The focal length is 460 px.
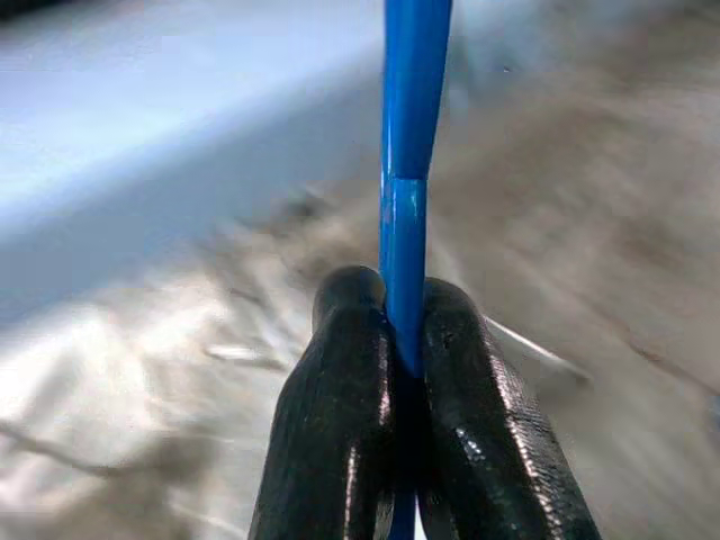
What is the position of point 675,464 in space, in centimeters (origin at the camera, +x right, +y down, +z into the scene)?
(53.0, 33.0, 77.1)

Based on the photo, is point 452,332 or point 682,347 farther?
point 682,347

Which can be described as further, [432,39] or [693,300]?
[693,300]

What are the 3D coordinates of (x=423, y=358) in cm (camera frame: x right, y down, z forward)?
(0.9, 1.3, 6.9)

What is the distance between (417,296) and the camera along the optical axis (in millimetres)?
73

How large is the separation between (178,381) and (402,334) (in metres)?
1.036

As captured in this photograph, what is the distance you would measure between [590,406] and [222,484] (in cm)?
68.1

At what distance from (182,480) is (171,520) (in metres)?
0.065

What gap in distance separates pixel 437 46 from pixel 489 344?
0.042 metres

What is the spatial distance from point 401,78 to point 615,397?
91.2cm

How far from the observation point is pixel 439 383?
0.063m

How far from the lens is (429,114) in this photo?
66mm

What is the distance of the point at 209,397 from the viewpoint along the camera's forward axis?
95.3cm

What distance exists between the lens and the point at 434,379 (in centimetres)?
6.4

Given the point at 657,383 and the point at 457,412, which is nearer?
the point at 457,412

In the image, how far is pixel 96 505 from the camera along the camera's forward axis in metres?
0.849

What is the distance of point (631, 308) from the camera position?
0.898 meters

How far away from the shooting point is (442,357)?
6.5cm

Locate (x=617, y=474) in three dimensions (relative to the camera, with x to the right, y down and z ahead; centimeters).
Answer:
(43.2, 34.9, 77.4)

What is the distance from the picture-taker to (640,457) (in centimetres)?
77.9

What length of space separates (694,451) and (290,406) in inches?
37.84
